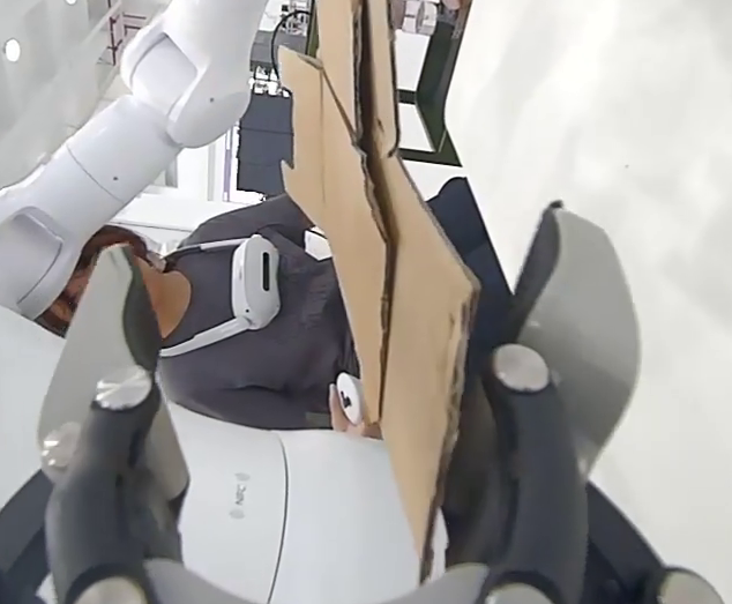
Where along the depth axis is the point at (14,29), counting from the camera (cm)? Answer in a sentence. The distance from the camera to the point at (14,29) is 487.3 cm.
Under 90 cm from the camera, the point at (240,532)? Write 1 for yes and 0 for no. 1
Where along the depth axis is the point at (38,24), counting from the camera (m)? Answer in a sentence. The point at (38,24) lies at roughly 5.220 m from the camera.
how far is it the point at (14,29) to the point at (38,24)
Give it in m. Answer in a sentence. The distance from the point at (14,29) to the point at (38,24) is 0.417 m.
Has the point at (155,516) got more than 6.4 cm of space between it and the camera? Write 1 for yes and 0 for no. 1
